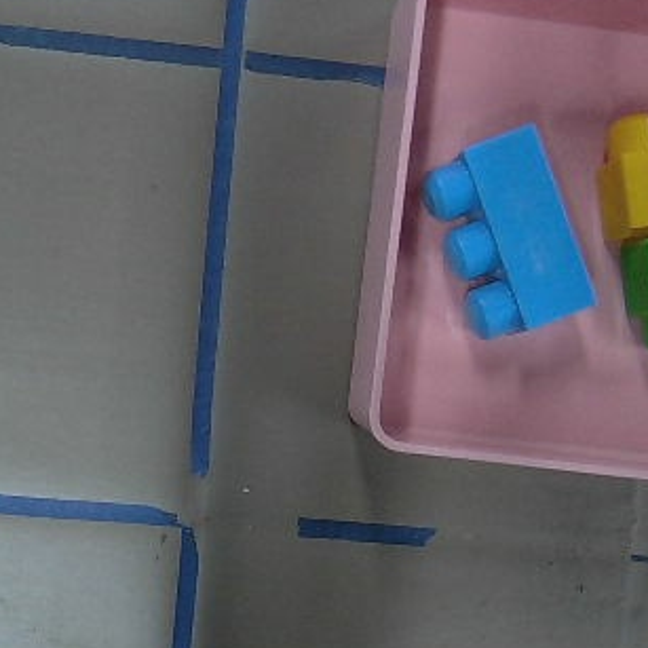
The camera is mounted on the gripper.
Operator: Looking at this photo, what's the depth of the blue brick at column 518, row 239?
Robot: 48.5 cm
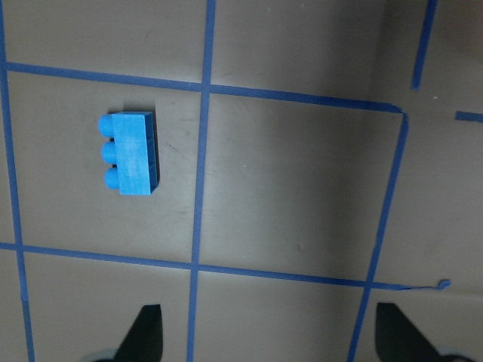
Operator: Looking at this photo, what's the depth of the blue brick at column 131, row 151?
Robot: 40.2 cm
